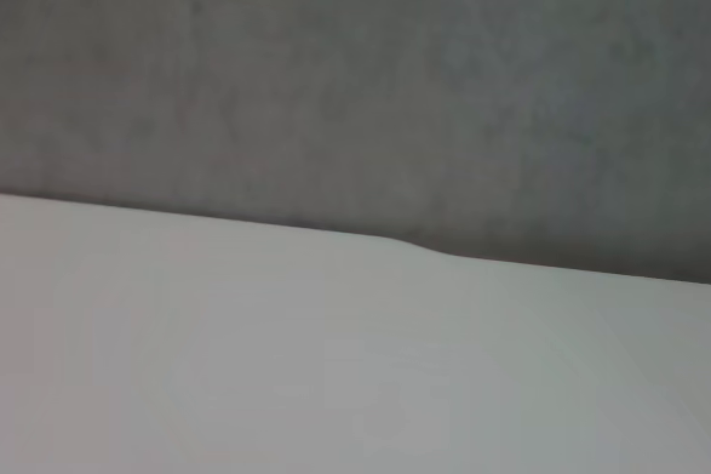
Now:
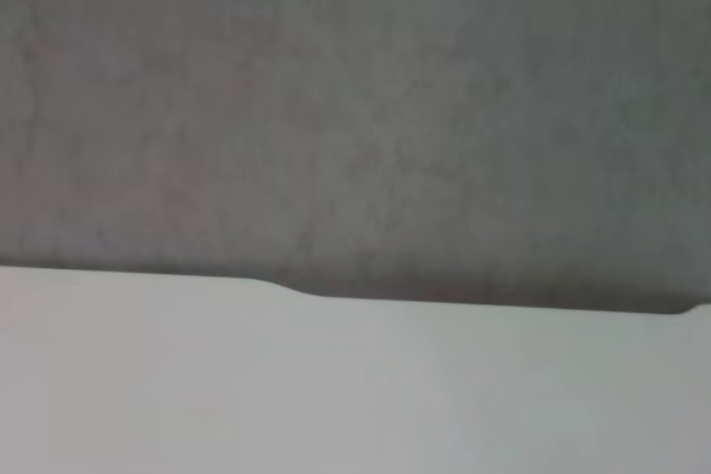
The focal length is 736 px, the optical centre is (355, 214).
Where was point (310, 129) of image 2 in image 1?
[450, 90]
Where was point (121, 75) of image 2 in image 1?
[277, 33]
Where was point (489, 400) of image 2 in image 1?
[639, 348]
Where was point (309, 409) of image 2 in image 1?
[462, 339]
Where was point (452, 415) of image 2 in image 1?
[604, 356]
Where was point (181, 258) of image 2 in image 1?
[318, 215]
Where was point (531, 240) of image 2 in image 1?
[664, 213]
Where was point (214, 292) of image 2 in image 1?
[353, 245]
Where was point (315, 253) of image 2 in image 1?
[446, 216]
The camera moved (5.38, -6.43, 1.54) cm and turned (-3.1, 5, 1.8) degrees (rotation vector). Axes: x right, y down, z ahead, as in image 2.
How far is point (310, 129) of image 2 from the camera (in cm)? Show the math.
Same point in image 1: (450, 90)
Lens distortion: small
With the camera's turn undone = (450, 90) rotated by (3.1, -5, -1.8) degrees = (381, 48)
Disparity in y = 48 - 129 = -81 px
Pixels from centre = 48 - 214 = -166 px
Depth = (focal length * move down - pixels from centre * move ahead) / disparity = (736 * (-6.43) - (-166) * 1.54) / (-81) = (-4732.48 - (-255.64)) / (-81) = -4476.84 / (-81) = 55.3 cm
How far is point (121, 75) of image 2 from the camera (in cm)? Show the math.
Same point in image 1: (277, 33)
Lens distortion: small
With the camera's turn undone = (277, 33) rotated by (3.1, -5, -1.8) degrees = (203, -9)
Disparity in y = -9 - 75 = -84 px
Pixels from centre = -9 - 214 = -223 px
Depth = (focal length * move down - pixels from centre * move ahead) / disparity = (736 * (-6.43) - (-223) * 1.54) / (-84) = (-4732.48 - (-343.42)) / (-84) = -4389.06 / (-84) = 52.3 cm
